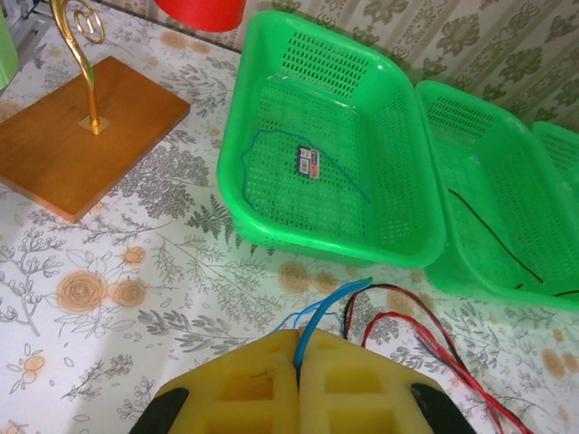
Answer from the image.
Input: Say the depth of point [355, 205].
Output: 19.8 inches
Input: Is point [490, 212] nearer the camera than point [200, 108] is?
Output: no
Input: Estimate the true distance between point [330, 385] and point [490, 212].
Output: 25.5 inches
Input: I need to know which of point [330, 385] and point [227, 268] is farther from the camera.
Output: point [227, 268]
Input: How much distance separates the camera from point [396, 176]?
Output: 19.3 inches
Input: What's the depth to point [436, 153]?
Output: 18.6 inches
